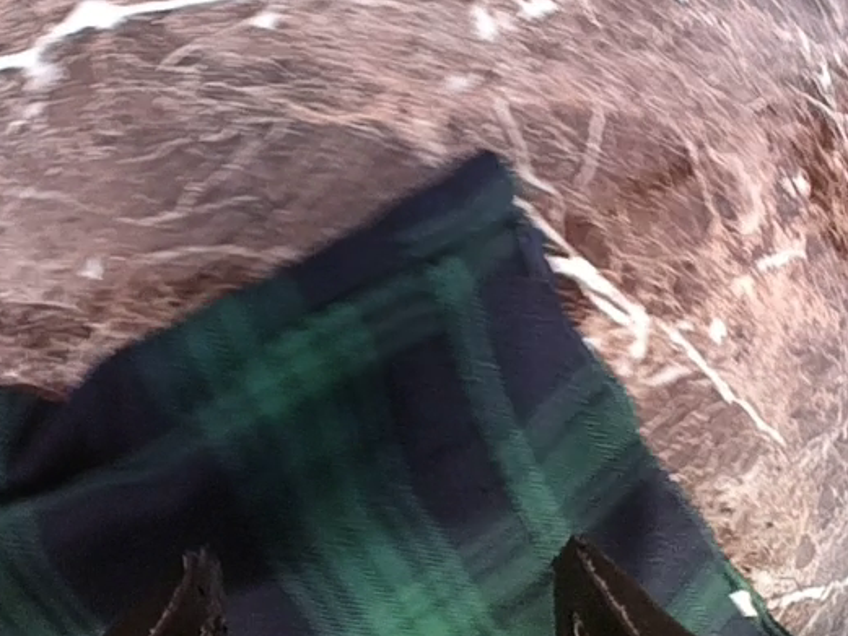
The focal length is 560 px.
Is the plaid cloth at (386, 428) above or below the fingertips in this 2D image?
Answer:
above
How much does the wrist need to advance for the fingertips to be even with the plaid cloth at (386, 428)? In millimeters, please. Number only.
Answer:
50
